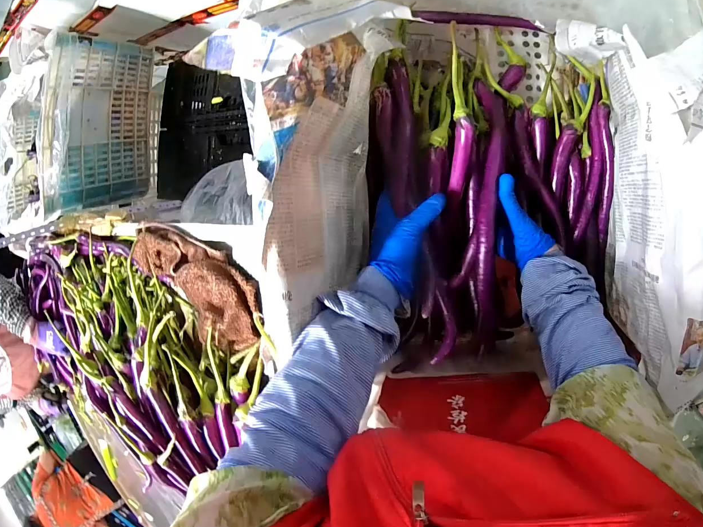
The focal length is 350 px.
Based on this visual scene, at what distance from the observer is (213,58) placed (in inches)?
9.34

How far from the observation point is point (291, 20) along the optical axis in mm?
214

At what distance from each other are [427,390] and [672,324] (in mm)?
329

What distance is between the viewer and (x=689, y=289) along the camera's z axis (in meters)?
0.197

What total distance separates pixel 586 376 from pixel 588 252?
0.796 feet

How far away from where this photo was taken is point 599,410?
219 mm

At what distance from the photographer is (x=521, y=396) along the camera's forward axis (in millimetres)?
402

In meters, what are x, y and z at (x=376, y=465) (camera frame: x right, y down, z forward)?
(0.012, 0.147, 0.223)

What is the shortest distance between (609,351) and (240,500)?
37.1 centimetres

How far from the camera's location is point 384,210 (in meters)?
0.435

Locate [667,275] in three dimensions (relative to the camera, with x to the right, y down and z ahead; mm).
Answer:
(293, 8, 225)

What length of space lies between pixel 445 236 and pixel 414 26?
0.365 meters

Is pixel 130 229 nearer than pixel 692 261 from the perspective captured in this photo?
No

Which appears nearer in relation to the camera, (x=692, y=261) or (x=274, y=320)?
(x=692, y=261)

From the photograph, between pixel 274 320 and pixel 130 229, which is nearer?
pixel 274 320

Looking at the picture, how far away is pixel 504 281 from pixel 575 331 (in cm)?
22.6

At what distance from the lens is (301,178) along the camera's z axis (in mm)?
327

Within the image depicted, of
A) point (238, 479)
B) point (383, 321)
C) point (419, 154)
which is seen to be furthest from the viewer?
point (419, 154)

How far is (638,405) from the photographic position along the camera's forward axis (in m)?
0.192

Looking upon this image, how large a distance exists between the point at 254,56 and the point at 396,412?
424mm

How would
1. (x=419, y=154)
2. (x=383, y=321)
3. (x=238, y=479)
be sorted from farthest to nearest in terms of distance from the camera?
(x=419, y=154), (x=383, y=321), (x=238, y=479)

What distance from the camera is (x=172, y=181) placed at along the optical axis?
89.6 cm

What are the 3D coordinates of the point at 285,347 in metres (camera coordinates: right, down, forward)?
(-0.067, 0.082, 0.333)
